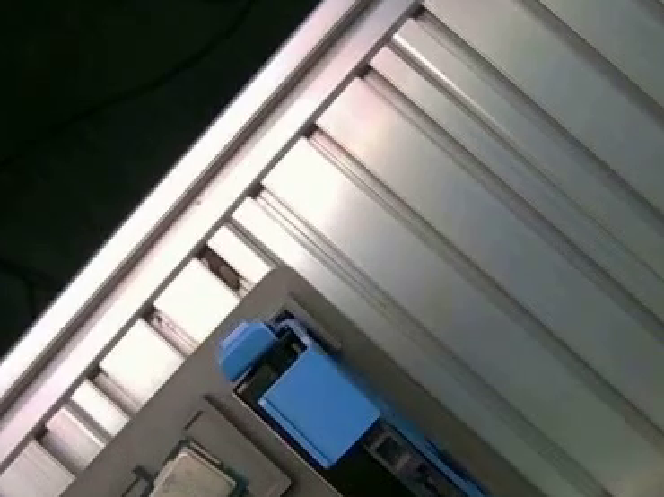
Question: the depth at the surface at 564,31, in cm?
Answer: 35.9

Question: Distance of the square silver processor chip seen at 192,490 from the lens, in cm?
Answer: 31.9

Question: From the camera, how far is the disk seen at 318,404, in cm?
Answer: 18.5

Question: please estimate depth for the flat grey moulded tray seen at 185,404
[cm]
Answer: 33.3

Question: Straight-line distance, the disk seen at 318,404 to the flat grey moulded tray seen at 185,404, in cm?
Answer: 16.5

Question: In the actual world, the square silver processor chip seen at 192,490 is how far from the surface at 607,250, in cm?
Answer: 22.9

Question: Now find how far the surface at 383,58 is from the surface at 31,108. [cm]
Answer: 97.9

